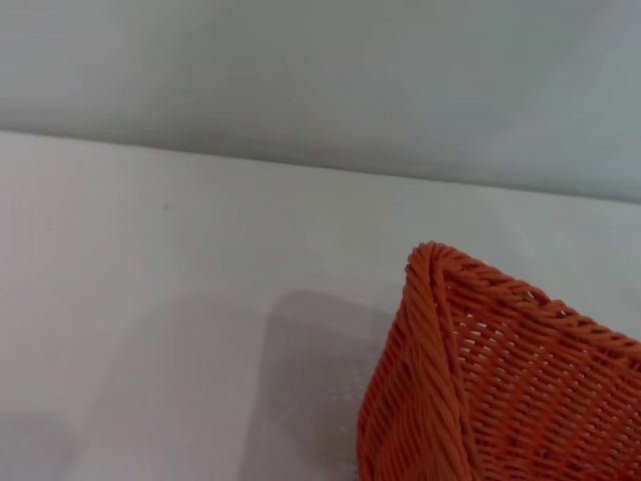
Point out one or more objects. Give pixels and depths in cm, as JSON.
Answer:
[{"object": "orange basket", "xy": [501, 381], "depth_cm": 30.3}]

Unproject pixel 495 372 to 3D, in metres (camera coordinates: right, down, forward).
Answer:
(0.089, 0.064, 0.302)

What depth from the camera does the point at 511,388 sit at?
0.997 ft

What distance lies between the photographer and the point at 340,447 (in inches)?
11.79

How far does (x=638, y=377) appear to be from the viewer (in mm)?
303

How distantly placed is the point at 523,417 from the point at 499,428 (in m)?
0.01

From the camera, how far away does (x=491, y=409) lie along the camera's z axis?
0.31 meters

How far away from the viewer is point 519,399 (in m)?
0.31

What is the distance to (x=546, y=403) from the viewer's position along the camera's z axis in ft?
1.01

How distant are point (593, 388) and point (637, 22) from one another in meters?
0.27

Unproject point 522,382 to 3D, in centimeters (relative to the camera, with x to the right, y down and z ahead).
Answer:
(10.3, 6.9, 30.3)

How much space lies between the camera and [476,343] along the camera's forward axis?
0.974 ft

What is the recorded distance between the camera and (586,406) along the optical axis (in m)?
0.31

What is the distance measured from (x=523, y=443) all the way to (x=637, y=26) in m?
0.31

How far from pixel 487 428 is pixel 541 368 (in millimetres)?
40
